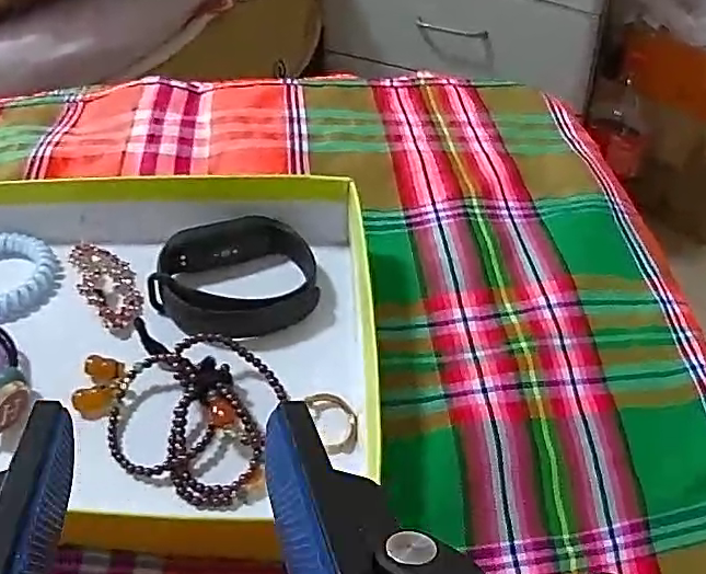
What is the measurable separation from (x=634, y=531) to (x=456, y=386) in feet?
0.283

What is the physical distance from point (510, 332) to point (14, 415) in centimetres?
19.1

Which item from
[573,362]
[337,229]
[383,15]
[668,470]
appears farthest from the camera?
[383,15]

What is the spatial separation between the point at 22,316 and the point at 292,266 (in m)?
0.116

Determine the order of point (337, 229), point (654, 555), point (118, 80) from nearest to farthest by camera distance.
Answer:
point (654, 555) → point (337, 229) → point (118, 80)

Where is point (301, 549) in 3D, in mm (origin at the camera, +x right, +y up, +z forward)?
(-6, -38, 92)

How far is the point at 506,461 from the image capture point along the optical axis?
224 mm

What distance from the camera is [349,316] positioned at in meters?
0.267

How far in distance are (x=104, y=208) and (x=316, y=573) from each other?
0.769ft

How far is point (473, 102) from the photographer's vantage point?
0.393 meters

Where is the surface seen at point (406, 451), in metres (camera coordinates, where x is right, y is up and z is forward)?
(0.020, -0.055, 0.226)

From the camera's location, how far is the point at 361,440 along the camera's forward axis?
21.3 centimetres

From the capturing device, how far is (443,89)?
402 millimetres

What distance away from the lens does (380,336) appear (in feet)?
0.867

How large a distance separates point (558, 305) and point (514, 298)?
0.019m

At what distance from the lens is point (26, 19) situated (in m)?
0.547

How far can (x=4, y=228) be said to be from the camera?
28.1 cm

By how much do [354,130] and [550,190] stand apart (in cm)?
11.0

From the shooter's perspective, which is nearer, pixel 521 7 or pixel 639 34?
pixel 521 7

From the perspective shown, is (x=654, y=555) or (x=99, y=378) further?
(x=99, y=378)

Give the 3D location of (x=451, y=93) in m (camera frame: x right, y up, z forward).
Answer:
(0.064, 0.115, 0.398)

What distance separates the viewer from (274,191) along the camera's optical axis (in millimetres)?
280
